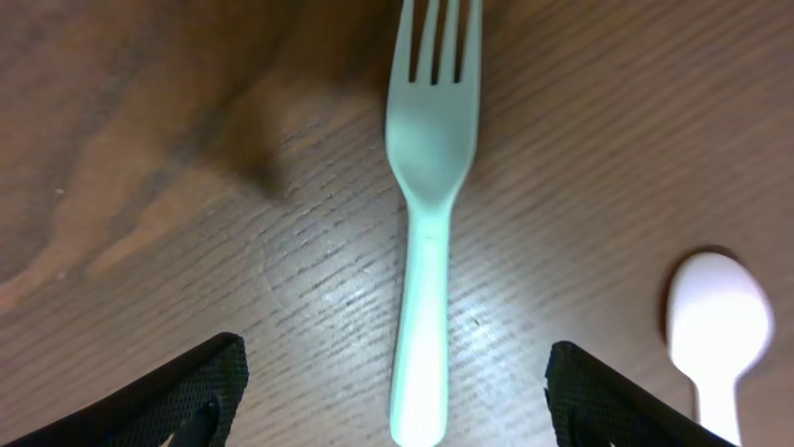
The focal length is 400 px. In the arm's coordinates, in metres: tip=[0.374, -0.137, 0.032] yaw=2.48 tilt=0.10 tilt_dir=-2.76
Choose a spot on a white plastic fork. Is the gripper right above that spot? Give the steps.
White plastic fork: at (427, 174)
Spot straight below the gripper: (387, 280)
Gap right in the image ≈ 0.011 m
Gap up in the image ≈ 0.039 m
Image right, in the arm's axes = (cos(yaw), sin(yaw)) = (cos(2.48), sin(2.48)) = (-0.789, 0.614)
Image up, in the arm's axes = (-sin(yaw), cos(yaw)) = (-0.614, -0.789)
Move = gap right × image right + gap up × image up = 0.011 × (-0.789, 0.614) + 0.039 × (-0.614, -0.789) = (-0.033, -0.024) m
Goal = tip + move = (0.374, -0.137) + (-0.033, -0.024) = (0.341, -0.161) m
Length of the move = √((-0.033)² + (-0.024)²) = 0.041 m
Lined up (within 0.02 m)? 0.041 ≥ 0.02, so no
